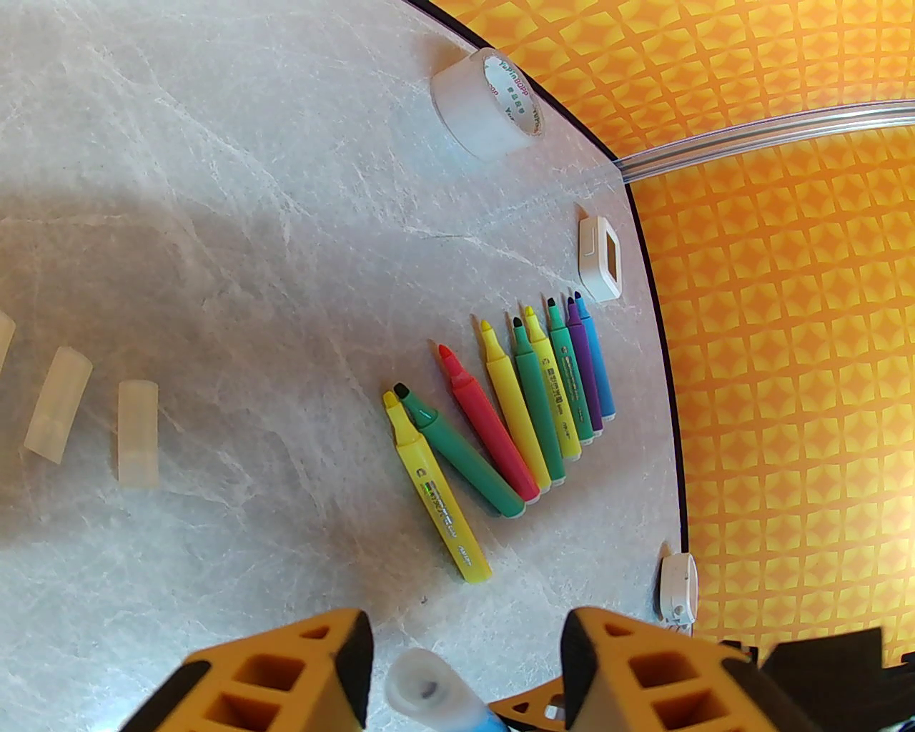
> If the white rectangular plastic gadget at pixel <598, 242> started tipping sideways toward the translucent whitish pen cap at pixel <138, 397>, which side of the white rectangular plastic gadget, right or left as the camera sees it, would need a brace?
Left
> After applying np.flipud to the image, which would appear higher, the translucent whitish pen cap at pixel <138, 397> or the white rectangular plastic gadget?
The translucent whitish pen cap
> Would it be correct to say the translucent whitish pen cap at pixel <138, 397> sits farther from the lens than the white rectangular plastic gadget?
No
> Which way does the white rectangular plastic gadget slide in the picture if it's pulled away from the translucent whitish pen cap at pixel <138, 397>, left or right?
Right
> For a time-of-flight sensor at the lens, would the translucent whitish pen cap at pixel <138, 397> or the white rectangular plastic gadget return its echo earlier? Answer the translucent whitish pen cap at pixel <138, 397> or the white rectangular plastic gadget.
The translucent whitish pen cap
